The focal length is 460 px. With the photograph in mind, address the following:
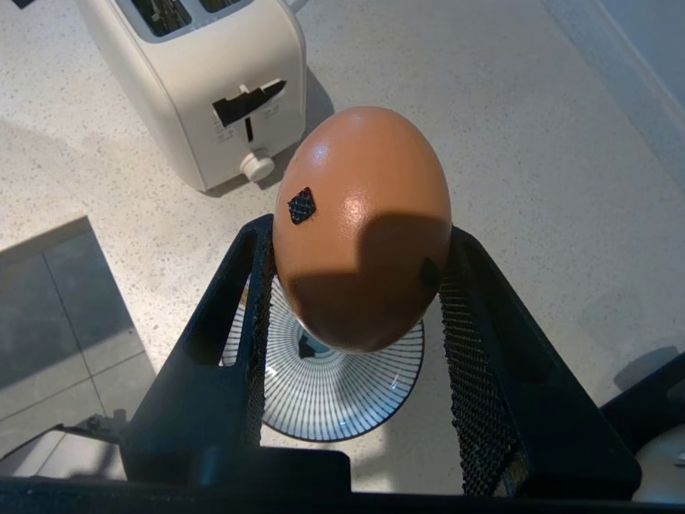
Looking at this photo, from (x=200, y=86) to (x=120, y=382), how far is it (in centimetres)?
104.7

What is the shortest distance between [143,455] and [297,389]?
348 millimetres

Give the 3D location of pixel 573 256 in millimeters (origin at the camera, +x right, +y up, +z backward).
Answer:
(235, 0, -482)

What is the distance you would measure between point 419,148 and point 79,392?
1268 mm

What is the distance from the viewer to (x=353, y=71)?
19.90 inches

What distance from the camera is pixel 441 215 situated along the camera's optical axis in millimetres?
104

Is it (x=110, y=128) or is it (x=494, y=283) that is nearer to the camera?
(x=494, y=283)

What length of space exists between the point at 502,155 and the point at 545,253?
11.4 cm

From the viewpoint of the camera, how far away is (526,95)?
1.728 feet

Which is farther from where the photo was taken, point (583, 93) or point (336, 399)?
point (583, 93)

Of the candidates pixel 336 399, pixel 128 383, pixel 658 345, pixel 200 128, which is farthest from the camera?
pixel 128 383

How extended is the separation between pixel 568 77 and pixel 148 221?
0.49m

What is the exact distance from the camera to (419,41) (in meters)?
0.53

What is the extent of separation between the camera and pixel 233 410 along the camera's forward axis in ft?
0.24

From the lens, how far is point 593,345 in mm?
461

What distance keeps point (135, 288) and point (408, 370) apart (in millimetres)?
263

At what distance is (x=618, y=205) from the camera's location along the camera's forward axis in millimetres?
505

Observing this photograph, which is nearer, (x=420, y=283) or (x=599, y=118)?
(x=420, y=283)

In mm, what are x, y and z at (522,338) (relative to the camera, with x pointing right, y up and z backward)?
(36, -16, -94)

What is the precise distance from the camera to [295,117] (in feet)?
1.30

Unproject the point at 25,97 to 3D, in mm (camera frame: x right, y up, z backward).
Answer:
(-322, 162, -437)

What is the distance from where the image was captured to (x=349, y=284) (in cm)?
9.8

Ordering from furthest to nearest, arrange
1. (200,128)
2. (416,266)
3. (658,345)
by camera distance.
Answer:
1. (658,345)
2. (200,128)
3. (416,266)
